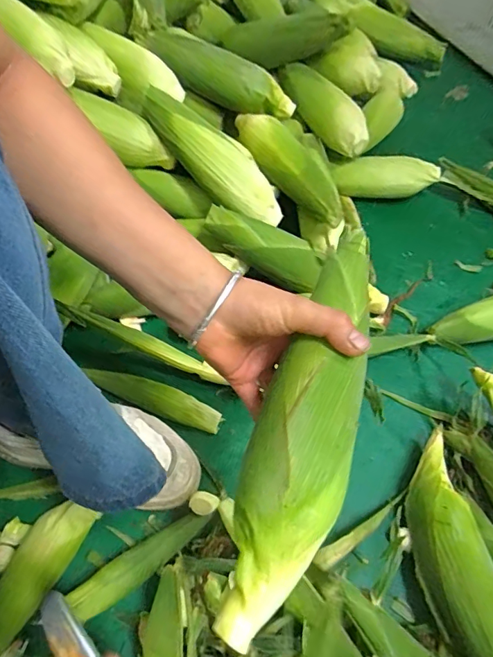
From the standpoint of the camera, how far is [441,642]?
39.2 centimetres

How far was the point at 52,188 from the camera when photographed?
0.979 ft

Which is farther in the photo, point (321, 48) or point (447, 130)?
point (447, 130)

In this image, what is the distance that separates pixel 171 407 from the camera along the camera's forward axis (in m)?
0.526

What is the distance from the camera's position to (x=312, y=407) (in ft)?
0.949

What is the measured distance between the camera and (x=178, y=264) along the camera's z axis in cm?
31.1

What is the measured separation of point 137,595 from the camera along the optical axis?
42.2 cm

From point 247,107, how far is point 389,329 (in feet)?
1.324

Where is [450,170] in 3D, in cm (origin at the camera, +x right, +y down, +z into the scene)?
(33.1, -25.1, 78.5)

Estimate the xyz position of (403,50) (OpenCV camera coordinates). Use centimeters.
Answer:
(31.9, -55.7, 101.4)

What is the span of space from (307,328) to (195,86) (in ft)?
1.868

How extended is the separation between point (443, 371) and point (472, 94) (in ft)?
2.092

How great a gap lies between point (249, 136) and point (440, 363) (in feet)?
1.392

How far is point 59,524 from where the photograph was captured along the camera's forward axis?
1.433 feet

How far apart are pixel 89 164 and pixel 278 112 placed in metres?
0.507

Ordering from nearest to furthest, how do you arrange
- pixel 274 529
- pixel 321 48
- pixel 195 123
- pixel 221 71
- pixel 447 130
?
pixel 274 529 → pixel 195 123 → pixel 221 71 → pixel 321 48 → pixel 447 130

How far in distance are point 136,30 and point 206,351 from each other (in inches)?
23.53

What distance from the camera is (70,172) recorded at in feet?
0.992

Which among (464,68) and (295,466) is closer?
(295,466)

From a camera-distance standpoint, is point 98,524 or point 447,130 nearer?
point 98,524

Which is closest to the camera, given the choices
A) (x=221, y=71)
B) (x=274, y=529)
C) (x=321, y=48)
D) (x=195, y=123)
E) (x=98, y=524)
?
(x=274, y=529)

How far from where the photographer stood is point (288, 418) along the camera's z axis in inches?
11.32

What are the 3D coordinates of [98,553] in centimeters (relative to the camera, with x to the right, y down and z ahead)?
(-15.9, 24.2, 44.2)
